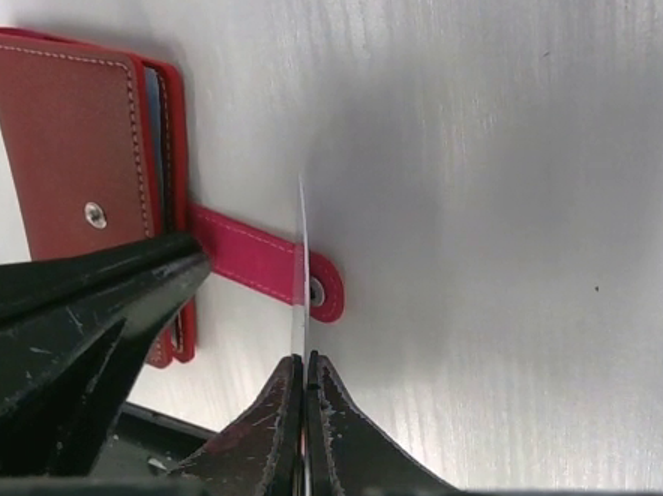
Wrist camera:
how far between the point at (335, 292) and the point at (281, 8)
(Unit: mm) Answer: 73 mm.
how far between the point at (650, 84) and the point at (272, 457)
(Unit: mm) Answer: 91 mm.
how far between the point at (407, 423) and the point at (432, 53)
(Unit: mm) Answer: 103 mm.
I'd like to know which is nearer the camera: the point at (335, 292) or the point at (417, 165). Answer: The point at (417, 165).
